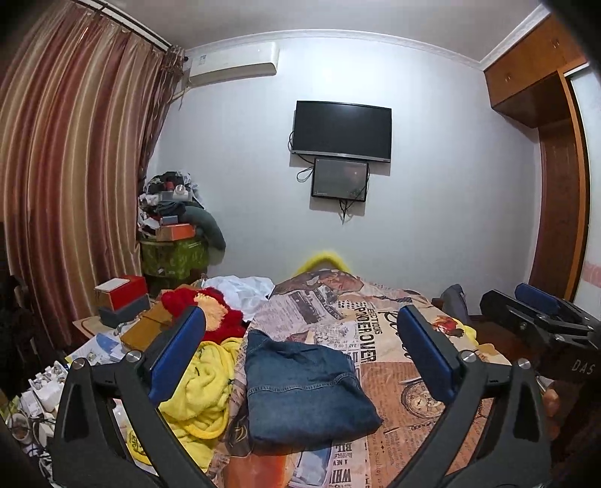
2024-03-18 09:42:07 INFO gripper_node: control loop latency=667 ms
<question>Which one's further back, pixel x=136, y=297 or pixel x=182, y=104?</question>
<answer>Pixel x=182, y=104.</answer>
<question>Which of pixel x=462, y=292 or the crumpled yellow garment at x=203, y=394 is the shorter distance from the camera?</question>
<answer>The crumpled yellow garment at x=203, y=394.</answer>
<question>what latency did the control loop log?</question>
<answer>the control loop logged a latency of 667 ms.</answer>
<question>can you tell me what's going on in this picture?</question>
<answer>it's a cluttered bedroom seen from behind dark gripper jaws, with clothes piled on a bed, striped curtains on the left and screens mounted on a pale wall.</answer>
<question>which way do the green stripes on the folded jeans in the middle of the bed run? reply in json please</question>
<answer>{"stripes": null, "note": "the folded jeans are plain blue denim, with no green stripes"}</answer>
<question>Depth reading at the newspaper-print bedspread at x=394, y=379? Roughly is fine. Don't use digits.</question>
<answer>Forty-six centimetres.</answer>
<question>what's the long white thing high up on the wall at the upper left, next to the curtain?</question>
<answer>an air conditioner unit</answer>
